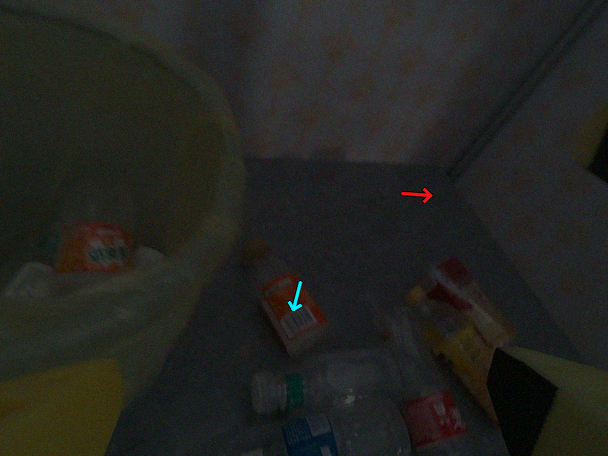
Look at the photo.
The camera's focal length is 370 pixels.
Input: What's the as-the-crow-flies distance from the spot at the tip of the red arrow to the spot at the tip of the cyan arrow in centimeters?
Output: 47.5 centimetres
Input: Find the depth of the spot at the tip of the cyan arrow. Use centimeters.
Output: 43.0 centimetres
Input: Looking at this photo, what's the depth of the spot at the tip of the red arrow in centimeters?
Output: 77.7 centimetres
